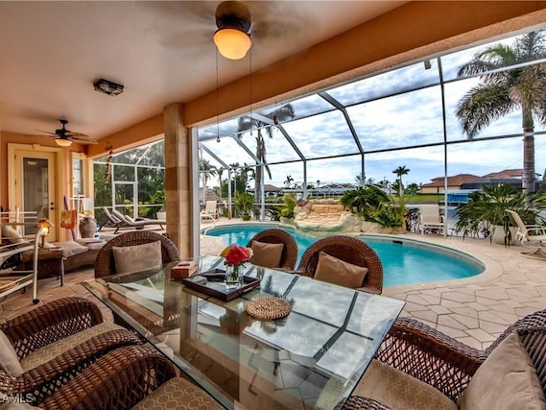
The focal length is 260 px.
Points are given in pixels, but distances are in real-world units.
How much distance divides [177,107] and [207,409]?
164 inches

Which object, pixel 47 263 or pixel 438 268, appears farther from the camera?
pixel 438 268

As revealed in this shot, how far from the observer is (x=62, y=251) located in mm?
3703

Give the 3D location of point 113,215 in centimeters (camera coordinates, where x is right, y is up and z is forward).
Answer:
(-518, -34, 852)

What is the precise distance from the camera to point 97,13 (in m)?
2.06

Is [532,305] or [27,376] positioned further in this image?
[532,305]

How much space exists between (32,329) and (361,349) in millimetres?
1783

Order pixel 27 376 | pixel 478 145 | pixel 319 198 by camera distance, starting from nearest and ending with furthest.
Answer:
pixel 27 376, pixel 478 145, pixel 319 198

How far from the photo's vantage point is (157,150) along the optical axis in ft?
36.2

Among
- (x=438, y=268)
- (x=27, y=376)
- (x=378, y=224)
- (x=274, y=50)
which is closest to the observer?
(x=27, y=376)

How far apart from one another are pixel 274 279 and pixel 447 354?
1177 millimetres

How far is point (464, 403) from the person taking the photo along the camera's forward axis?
1.00m

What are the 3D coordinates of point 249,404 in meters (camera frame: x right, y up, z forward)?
(-0.09, -0.78, 1.02)

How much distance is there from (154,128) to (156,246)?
10.3 ft

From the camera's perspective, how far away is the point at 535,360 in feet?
2.74

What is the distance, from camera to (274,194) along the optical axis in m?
11.2

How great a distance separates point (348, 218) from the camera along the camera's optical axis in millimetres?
8478

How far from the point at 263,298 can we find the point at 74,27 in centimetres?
273

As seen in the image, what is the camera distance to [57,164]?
696cm

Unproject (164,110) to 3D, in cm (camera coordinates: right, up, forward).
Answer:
(-181, 157, 437)

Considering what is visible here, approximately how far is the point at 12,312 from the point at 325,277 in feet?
11.0

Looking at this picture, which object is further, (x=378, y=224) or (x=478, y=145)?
(x=378, y=224)

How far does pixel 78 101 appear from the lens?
4.11m
